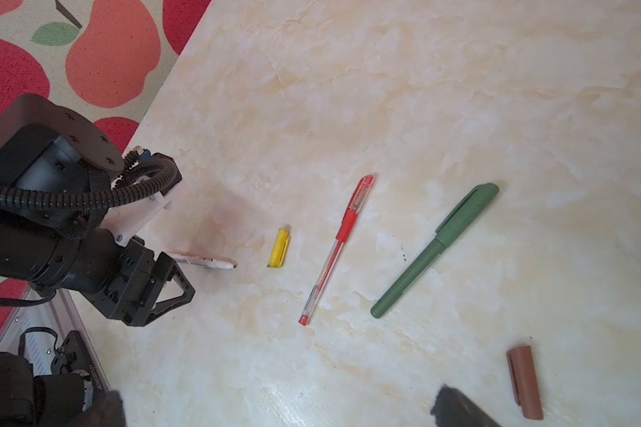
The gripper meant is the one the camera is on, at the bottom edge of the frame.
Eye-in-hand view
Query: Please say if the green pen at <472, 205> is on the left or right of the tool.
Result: right
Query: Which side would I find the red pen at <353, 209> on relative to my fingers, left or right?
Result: right
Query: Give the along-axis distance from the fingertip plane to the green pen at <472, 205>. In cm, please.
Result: around 17.9 centimetres
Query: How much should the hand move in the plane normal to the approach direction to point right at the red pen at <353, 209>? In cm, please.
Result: right by 7.3 centimetres, down by 3.9 centimetres
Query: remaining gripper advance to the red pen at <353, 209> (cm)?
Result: around 22.8 centimetres
